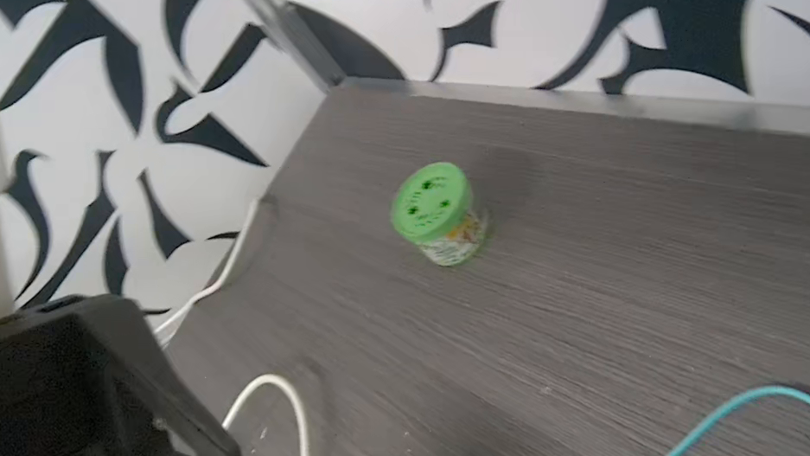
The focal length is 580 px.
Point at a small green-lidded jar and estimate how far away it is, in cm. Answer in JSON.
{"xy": [442, 220], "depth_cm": 45.6}
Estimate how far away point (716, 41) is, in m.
0.403
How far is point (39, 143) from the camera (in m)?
0.649
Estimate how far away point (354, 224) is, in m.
0.615
